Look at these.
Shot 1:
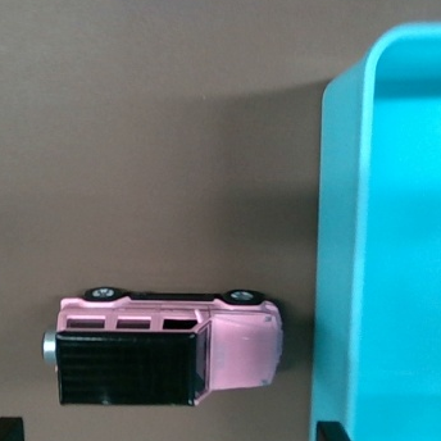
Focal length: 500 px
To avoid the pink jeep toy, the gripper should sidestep right.
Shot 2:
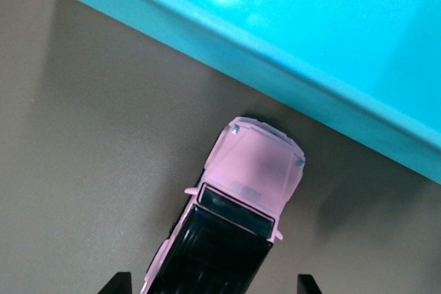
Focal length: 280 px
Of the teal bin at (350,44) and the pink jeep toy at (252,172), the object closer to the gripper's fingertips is the pink jeep toy.
